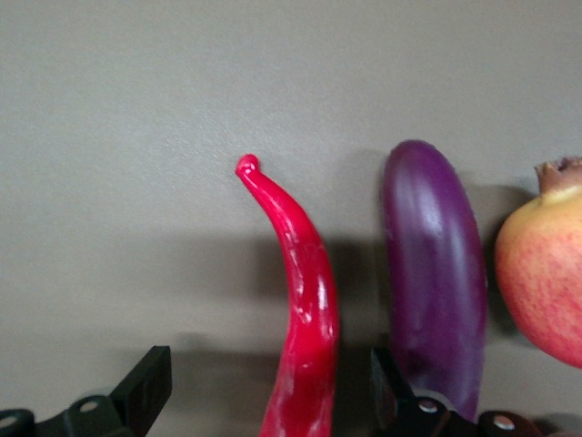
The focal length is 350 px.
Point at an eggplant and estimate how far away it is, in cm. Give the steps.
Position in the image: (437, 277)
Edges: (429, 144), (442, 394)
Size in pixels = √((442 − 429)² + (394 − 144)²) = 250 px
Physical size ≈ 10.3 cm
Depth = focal length × physical size ÷ size in pixels = 350 × 10.3 ÷ 250 = 14.4 cm
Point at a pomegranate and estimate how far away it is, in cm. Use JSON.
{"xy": [538, 245], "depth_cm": 13.0}
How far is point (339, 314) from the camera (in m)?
0.18
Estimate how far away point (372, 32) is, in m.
0.17
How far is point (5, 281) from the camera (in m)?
0.17
